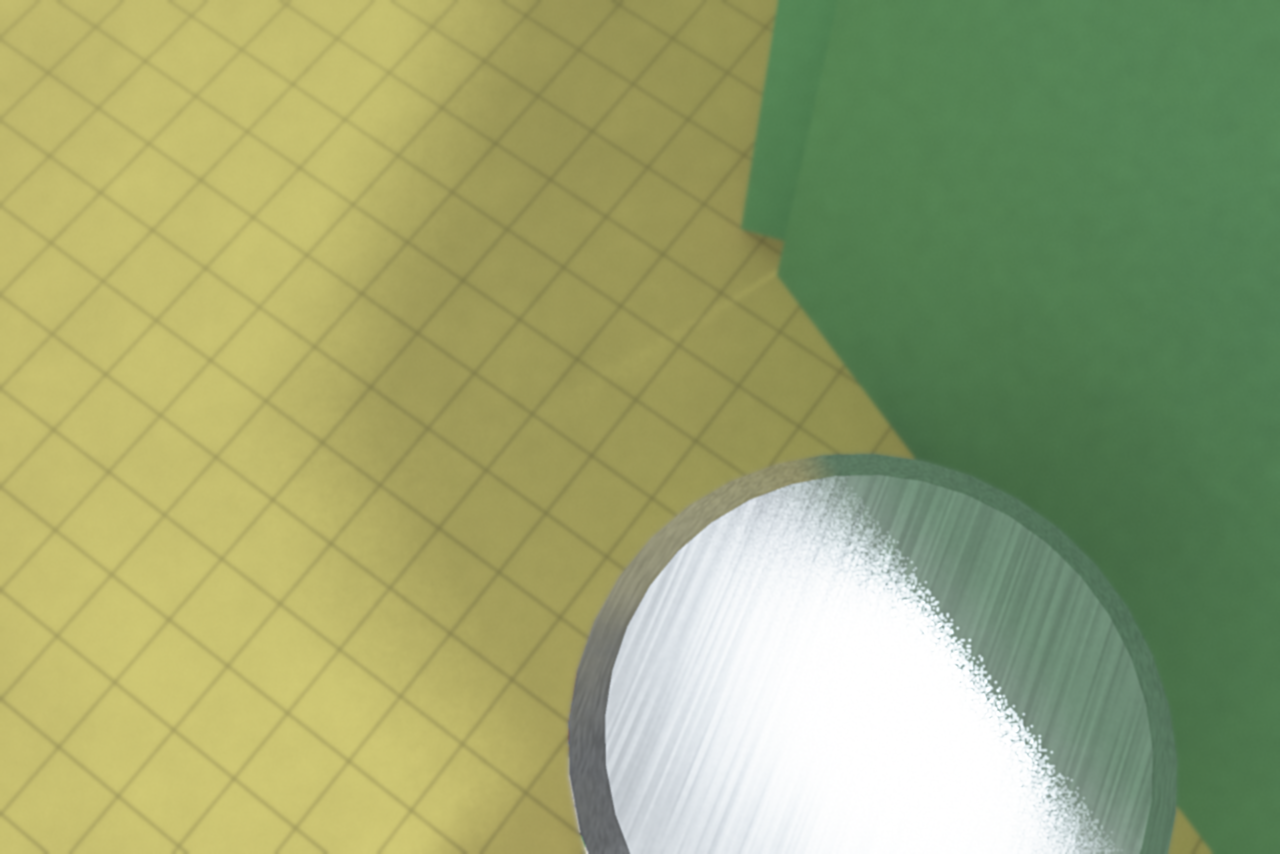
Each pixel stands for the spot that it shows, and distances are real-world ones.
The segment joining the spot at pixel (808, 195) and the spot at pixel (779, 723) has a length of 13.9 cm.
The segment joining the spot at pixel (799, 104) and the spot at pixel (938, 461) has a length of 7.4 cm.
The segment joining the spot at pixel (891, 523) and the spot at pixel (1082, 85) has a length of 6.1 cm.
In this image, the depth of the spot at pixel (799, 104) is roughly 26.3 cm.
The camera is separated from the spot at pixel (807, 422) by 29.9 cm.
